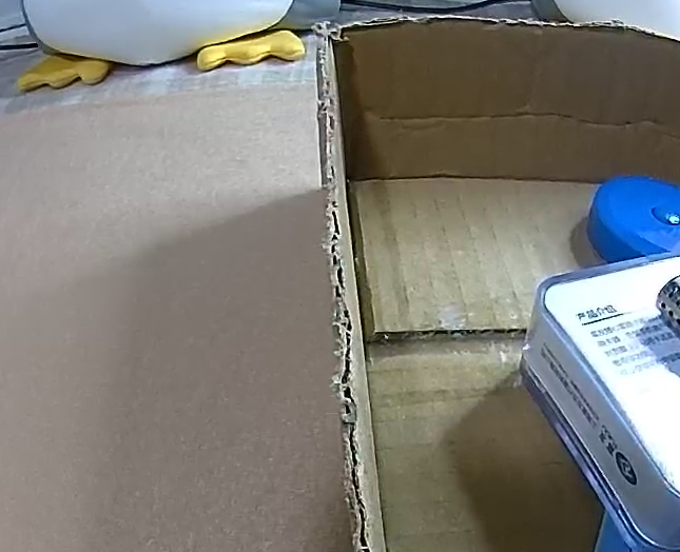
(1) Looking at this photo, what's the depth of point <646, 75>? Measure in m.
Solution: 0.213 m
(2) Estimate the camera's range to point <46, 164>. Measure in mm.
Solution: 270 mm
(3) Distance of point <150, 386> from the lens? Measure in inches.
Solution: 6.8 in
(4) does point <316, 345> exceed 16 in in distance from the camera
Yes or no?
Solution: No
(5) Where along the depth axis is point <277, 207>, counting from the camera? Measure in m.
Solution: 0.231 m
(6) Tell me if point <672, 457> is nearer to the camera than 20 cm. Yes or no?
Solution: Yes
